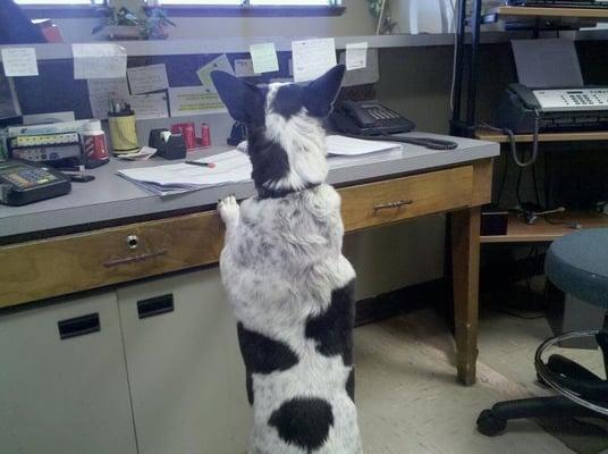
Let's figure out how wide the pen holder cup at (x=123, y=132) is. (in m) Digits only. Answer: 0.080
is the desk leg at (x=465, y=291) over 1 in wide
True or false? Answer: true
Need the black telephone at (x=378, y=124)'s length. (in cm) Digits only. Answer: 42.6
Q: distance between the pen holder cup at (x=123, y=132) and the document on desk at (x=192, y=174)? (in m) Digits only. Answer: 0.423
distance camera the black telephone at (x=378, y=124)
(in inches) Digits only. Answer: 100.3
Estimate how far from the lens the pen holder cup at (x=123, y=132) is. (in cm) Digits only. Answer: 234.7
